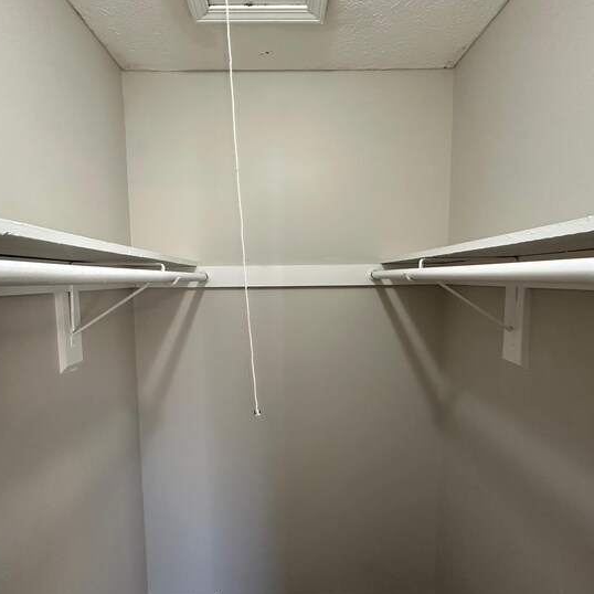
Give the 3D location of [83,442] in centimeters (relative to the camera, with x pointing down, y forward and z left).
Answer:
(43, 89, 63)

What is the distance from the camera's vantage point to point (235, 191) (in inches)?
50.6

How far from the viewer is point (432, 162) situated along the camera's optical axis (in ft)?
4.28

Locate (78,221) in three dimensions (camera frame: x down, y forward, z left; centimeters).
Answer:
(-22, 94, 65)

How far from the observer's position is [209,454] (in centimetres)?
129

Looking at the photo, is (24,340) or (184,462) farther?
(184,462)

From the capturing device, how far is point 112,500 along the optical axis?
3.41ft

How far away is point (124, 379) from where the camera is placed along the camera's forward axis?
1.16 meters

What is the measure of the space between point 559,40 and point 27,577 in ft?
5.67

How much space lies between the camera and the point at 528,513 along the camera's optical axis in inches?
32.9

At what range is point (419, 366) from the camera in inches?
51.6

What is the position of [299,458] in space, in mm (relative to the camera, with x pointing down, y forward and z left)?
(682, 1305, -9)

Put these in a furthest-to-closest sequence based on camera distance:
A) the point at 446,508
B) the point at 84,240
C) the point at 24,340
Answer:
the point at 446,508
the point at 24,340
the point at 84,240

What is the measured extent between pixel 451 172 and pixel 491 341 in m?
0.68

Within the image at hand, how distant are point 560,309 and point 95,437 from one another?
1.33 metres

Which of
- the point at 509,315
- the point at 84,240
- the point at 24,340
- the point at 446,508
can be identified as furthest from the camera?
the point at 446,508

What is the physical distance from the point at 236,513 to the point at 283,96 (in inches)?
66.4

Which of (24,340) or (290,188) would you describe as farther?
(290,188)

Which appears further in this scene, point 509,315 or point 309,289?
point 309,289

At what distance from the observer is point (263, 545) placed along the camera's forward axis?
1290mm

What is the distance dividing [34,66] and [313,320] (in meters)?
1.09

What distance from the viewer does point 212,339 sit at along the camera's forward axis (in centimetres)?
128

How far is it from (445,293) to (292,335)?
0.63 metres
